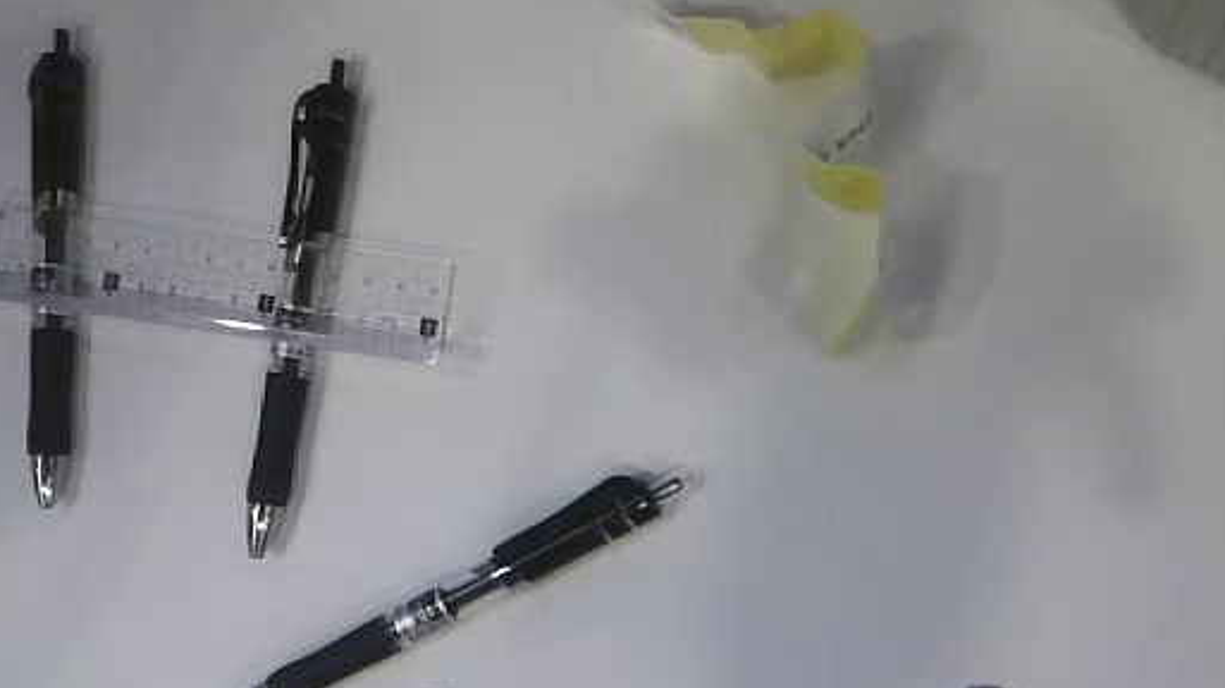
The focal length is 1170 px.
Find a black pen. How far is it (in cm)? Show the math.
Position in the image: (56, 84)
Endpoints: (54, 502), (57, 29)
Apparent span = sqrt((57 - 54)**2 + (502 - 29)**2) = 473 px
Real span ~ 14.6 cm
Distance from the camera = focal length * real span / apparent span = 1170 * 14.6 / 473 = 36.1 cm
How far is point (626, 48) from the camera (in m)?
0.34
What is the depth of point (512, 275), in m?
0.34
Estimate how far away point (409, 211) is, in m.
0.35
